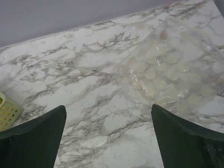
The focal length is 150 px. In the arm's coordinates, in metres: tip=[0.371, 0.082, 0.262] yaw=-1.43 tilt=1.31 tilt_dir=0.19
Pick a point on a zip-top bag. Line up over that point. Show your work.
Zip-top bag: pixel (176, 70)
Going straight down, the gripper lands at: (131, 137)
Offset right in the picture ≈ 0.140 m
Offset up in the picture ≈ 0.177 m
Picture right, in the arm's axes = (cos(yaw), sin(yaw)) = (cos(-1.43), sin(-1.43)) = (0.140, -0.990)
Picture up, in the arm's axes = (-sin(yaw), cos(yaw)) = (0.990, 0.140)
Move = offset right × picture right + offset up × picture up = 0.140 × (0.140, -0.990) + 0.177 × (0.990, 0.140) = (0.195, -0.114) m
Goal = tip + move = (0.371, 0.082) + (0.195, -0.114) = (0.566, -0.032) m
Length of the move = √(0.195² + (-0.114)²) = 0.226 m
Lined up already (within 0.02 m)? 0.226 ≥ 0.02, so no
